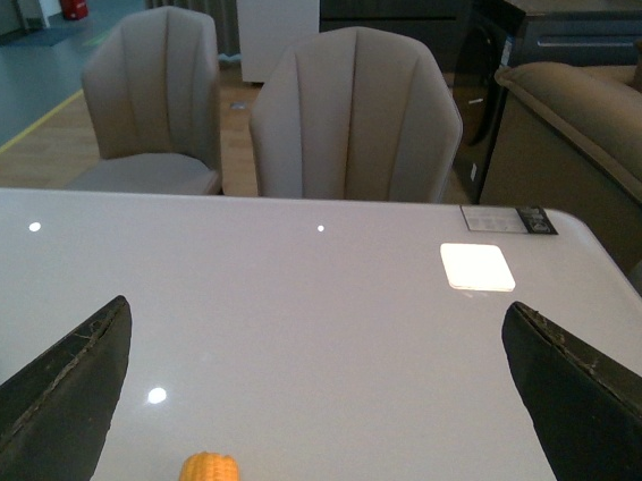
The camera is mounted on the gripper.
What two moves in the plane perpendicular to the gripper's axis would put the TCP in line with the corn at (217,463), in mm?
59 mm to the left, 288 mm down

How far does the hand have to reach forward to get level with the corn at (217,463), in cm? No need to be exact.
14 cm

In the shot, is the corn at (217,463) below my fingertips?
yes

